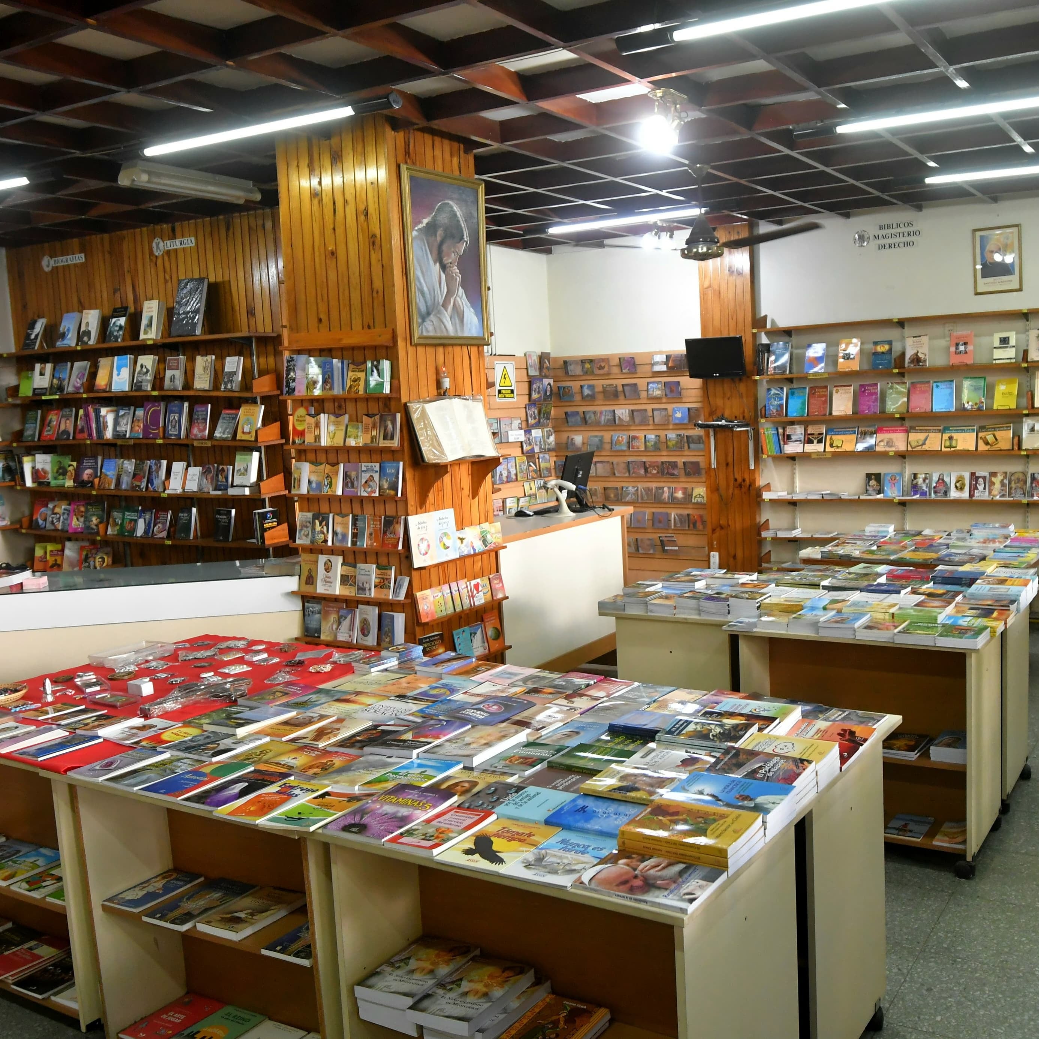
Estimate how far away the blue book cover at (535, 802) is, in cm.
249.0
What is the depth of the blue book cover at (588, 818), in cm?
239.8
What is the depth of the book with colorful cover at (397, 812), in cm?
245.5
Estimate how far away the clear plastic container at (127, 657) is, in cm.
418.4
